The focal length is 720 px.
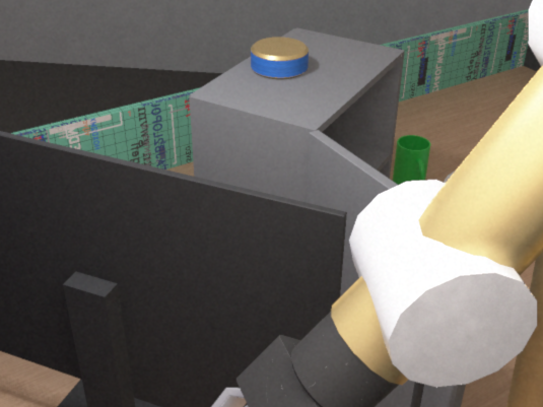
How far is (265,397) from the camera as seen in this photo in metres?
0.552

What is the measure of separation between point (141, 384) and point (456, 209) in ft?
1.829

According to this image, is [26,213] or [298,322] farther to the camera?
[26,213]

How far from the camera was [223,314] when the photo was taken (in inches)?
30.24

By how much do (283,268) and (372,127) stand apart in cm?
58.3

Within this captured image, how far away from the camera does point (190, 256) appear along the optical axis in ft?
2.437

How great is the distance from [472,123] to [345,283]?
95.4 cm

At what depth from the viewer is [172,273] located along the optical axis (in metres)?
0.767

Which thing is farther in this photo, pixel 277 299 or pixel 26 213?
pixel 26 213

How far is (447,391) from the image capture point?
0.820 metres

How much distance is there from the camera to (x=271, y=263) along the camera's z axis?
27.70 inches

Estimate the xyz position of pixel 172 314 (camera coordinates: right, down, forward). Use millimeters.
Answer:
(-111, 123, 801)

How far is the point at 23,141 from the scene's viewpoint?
2.466 ft

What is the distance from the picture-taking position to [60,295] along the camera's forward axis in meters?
0.864

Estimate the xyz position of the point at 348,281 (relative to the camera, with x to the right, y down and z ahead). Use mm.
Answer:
(100, 102, 935)

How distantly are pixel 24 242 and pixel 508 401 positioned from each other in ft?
1.814
